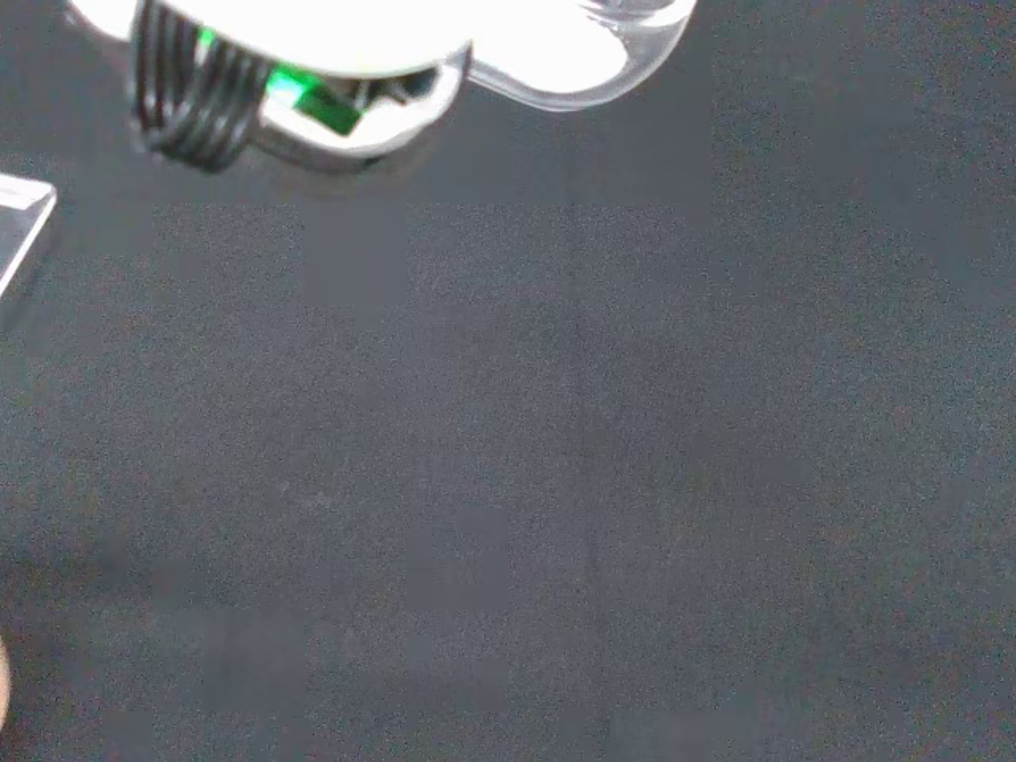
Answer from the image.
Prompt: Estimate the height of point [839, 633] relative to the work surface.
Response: roughly 0.0 cm

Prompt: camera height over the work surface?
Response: roughly 29.4 cm

